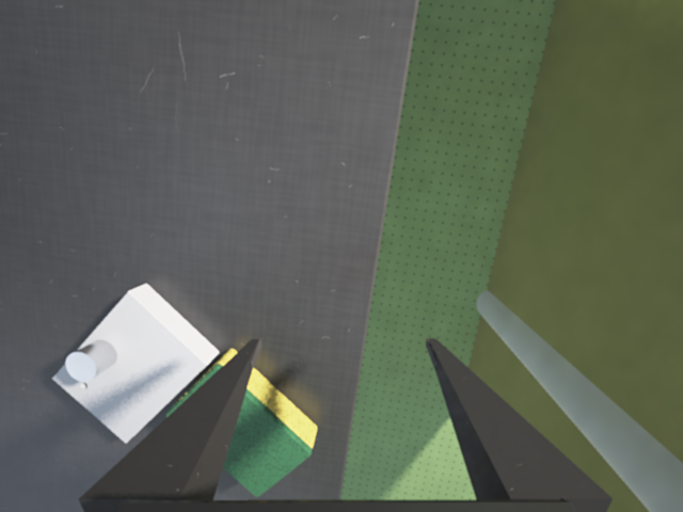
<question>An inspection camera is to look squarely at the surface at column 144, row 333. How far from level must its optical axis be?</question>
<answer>90 deg.</answer>
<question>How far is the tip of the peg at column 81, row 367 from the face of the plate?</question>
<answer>19 millimeters.</answer>
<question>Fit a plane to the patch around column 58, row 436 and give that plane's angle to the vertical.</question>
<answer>90 deg.</answer>
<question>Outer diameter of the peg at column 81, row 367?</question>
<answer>23 millimeters.</answer>
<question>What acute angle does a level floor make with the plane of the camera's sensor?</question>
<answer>13 deg.</answer>
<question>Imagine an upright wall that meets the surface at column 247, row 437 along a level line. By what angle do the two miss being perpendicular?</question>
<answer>0 deg.</answer>
